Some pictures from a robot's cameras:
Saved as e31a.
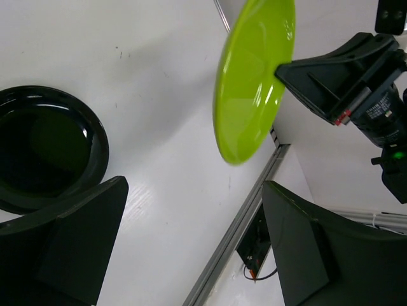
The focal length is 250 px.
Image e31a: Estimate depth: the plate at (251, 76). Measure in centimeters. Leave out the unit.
23.6
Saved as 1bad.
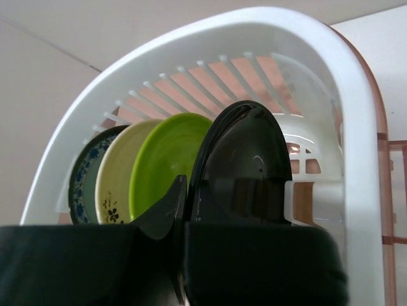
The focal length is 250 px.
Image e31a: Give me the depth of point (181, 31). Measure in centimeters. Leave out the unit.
47.7
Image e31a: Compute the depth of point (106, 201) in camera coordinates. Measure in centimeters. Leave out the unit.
12.1
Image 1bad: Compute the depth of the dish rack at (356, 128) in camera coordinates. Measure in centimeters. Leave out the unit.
10.3
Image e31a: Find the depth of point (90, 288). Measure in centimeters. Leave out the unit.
10.4
